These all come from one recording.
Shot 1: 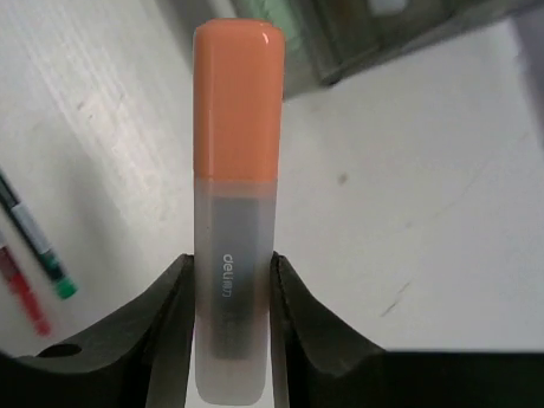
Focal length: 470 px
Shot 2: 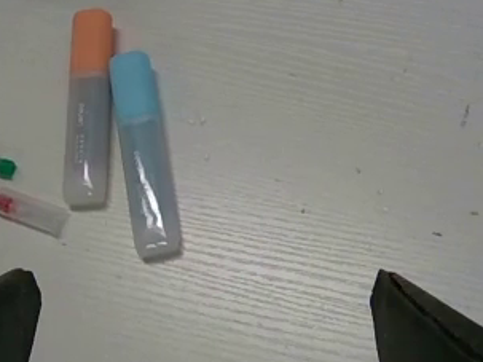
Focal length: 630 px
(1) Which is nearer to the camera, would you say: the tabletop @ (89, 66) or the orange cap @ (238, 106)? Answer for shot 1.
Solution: In the depth comparison of the tabletop @ (89, 66) and the orange cap @ (238, 106), the closer one is the orange cap.
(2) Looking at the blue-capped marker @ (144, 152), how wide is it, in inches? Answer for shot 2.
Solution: To fit around the blue-capped marker @ (144, 152), the fingers should spread 1.0 inches.
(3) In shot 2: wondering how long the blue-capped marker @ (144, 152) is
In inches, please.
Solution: Measured along its longest side, the blue-capped marker @ (144, 152) is about 4.7 inches.
